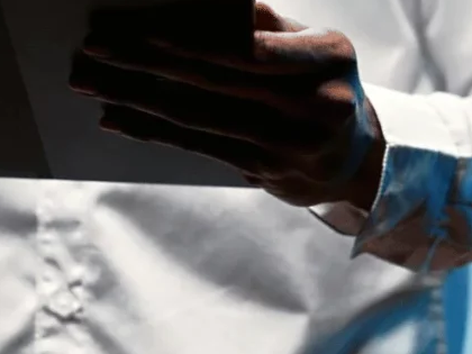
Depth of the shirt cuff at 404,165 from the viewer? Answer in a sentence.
Along the camera's viewing axis, the shirt cuff at 404,165 is 1.544 m out.
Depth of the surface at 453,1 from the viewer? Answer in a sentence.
Along the camera's viewing axis, the surface at 453,1 is 1.729 m out.
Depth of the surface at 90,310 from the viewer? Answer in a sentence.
Along the camera's viewing axis, the surface at 90,310 is 1.695 m out.
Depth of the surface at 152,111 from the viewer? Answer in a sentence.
Along the camera's viewing axis, the surface at 152,111 is 1.384 m out.
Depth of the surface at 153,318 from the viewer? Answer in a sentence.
Along the camera's viewing axis, the surface at 153,318 is 1.687 m out.
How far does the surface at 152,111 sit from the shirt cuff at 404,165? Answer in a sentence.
The actual distance between the shirt cuff at 404,165 and the surface at 152,111 is close to 0.230 m.
